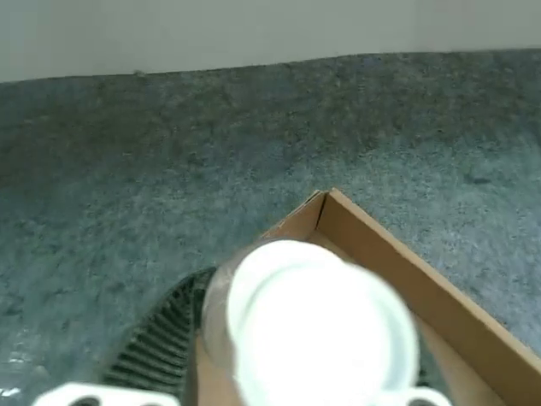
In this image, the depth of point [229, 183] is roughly 0.270m.
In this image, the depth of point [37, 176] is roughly 0.273m.
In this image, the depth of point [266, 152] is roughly 0.283m.
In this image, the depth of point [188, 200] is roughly 0.263m.
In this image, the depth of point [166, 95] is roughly 0.310m.
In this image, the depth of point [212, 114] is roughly 0.300m.
